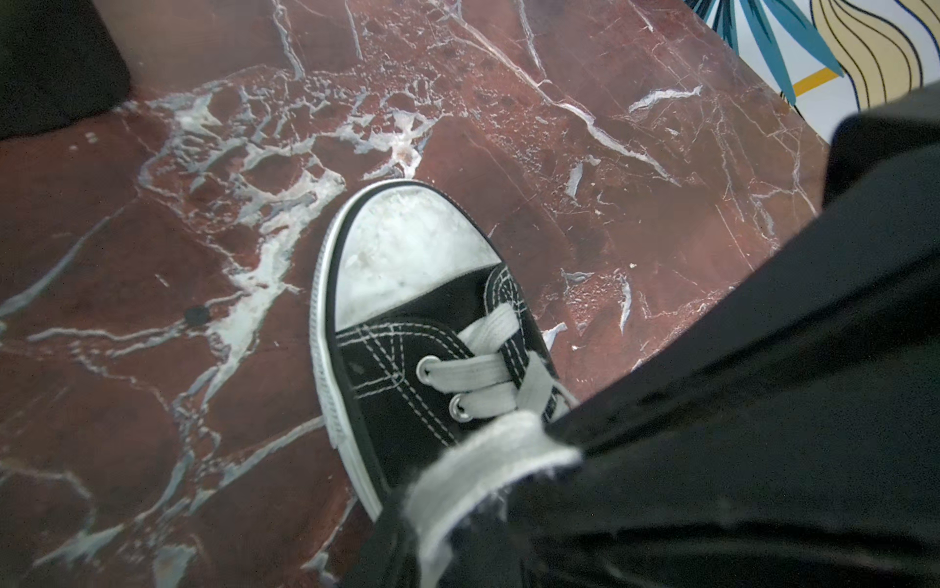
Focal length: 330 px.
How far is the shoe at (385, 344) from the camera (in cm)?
12.1
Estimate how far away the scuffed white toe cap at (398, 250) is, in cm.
12.6
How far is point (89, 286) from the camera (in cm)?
12.4
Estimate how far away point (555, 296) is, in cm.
18.8
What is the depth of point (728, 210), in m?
0.271
